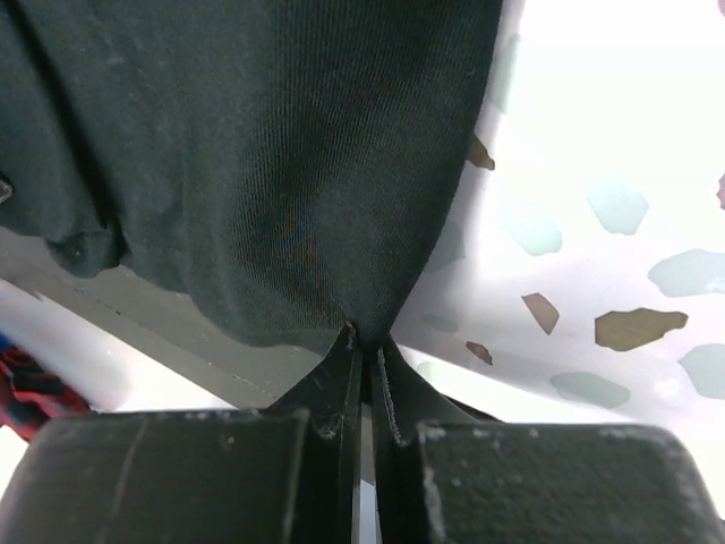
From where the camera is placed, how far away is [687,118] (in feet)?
0.223

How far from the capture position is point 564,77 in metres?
0.073

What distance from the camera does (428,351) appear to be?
14.6 centimetres

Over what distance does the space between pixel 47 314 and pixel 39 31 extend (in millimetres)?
341

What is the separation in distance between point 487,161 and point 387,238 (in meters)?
0.032

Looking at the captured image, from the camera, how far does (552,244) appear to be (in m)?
0.095

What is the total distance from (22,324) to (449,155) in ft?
2.027

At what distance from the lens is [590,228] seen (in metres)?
0.088

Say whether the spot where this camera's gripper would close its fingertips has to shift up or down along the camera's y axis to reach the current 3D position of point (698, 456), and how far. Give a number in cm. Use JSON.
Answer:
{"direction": "down", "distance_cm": 2.8}

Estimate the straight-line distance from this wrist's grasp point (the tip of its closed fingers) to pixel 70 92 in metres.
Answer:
0.136

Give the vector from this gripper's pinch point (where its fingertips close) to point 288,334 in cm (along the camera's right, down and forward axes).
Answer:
(-2.8, 0.2, 1.0)

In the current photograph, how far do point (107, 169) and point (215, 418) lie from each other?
0.177 m

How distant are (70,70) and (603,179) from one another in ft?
0.551

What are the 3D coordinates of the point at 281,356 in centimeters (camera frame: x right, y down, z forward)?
(-4.0, 3.5, 20.0)

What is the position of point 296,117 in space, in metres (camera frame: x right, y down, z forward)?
(-0.017, -0.037, 0.102)

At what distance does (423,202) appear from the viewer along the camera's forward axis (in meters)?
0.102

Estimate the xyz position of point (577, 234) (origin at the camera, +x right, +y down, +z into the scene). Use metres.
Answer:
(0.042, -0.009, 0.091)

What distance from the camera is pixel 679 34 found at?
0.062 metres

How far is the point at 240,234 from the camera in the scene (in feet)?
0.437

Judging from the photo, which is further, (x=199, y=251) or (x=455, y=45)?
(x=199, y=251)

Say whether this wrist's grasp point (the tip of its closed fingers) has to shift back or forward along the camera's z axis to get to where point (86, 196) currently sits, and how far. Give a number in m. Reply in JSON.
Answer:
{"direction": "forward", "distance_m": 0.035}

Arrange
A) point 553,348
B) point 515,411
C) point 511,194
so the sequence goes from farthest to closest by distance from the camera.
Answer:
point 515,411
point 553,348
point 511,194

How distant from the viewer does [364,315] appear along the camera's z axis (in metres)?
0.126

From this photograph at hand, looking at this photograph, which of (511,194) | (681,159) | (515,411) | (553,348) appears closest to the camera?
(681,159)

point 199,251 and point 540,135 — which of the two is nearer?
point 540,135

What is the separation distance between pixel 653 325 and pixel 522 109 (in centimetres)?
5.6

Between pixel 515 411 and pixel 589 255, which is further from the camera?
pixel 515 411
